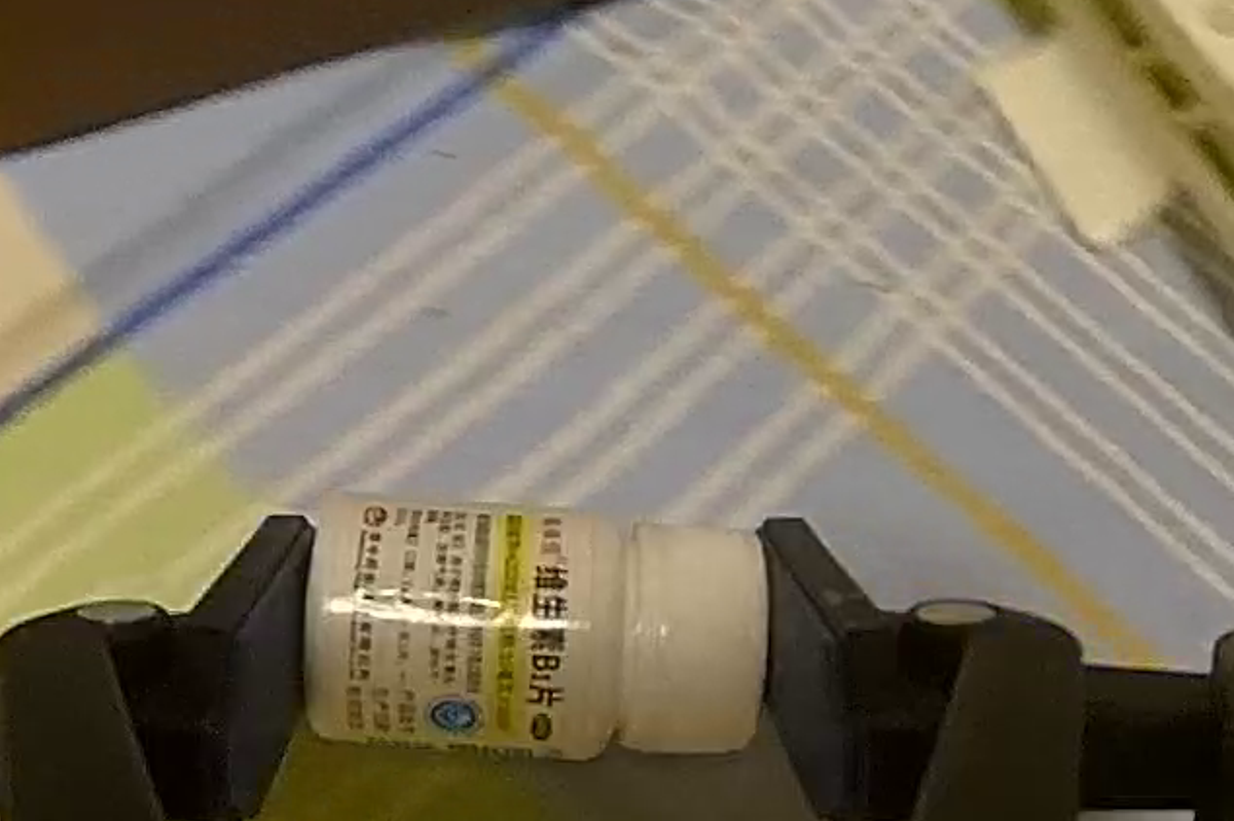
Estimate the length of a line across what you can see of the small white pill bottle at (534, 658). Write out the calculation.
Physical span ≈ 2.4 cm
Endpoints: (526, 756), (547, 509)
Span in the image = √((547 - 526)² + (756 - 509)²) = 248 px
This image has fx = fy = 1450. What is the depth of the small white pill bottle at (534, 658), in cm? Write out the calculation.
Distance from the camera = focal length × physical span / span in the image = 1450 × 2.4 / 248 = 14.0 cm
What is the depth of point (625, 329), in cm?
19.6
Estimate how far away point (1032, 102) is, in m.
0.218
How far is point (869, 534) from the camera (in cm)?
18.2
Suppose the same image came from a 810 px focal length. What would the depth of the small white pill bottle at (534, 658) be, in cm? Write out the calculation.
Distance from the camera = focal length × physical span / span in the image = 810 × 2.4 / 248 = 7.8 cm
